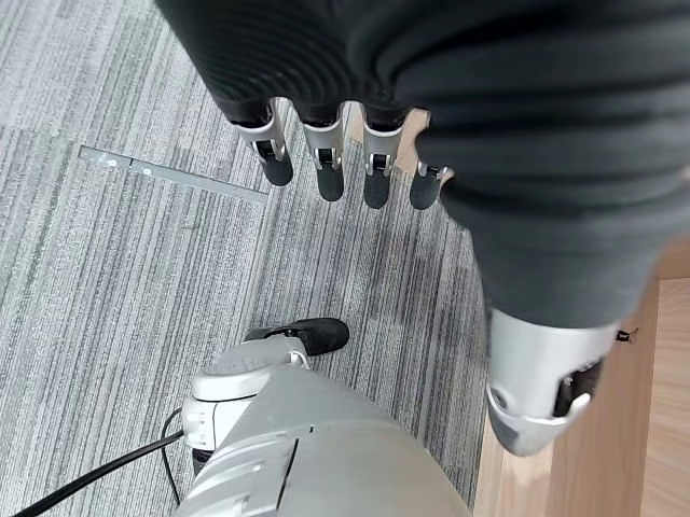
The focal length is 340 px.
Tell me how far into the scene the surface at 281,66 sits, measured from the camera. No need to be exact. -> 0.07 m or so.
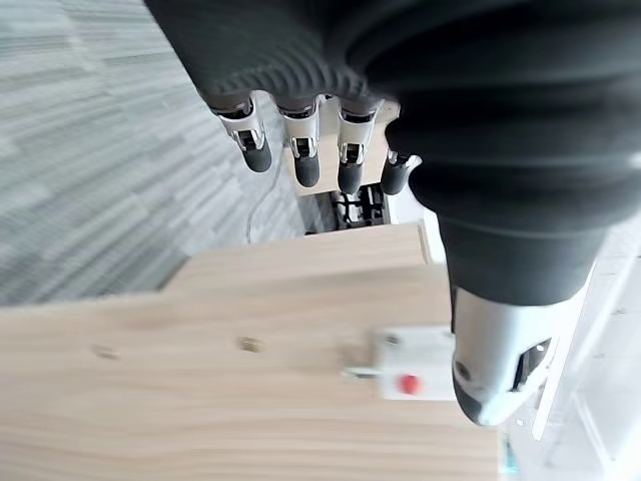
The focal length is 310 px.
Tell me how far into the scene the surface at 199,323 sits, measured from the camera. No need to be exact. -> 0.16 m or so.
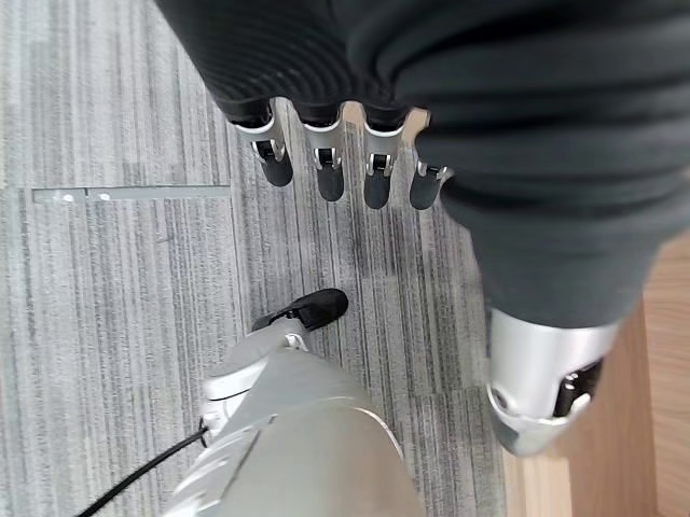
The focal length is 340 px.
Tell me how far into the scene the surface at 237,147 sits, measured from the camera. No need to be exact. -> 0.61 m or so.
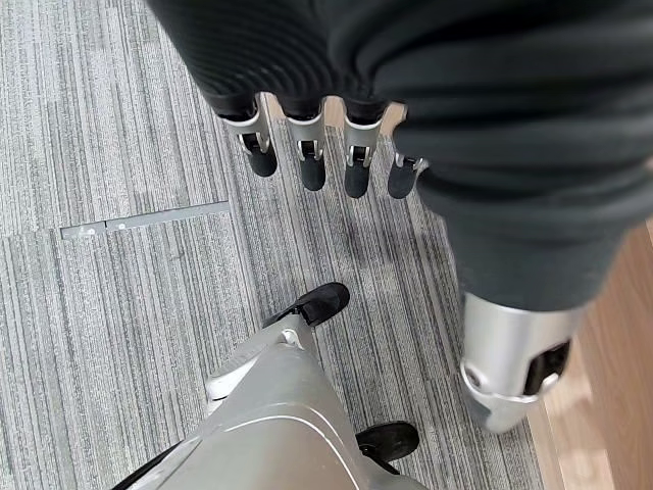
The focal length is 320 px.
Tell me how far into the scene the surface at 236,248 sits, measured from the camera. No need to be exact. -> 0.62 m or so.
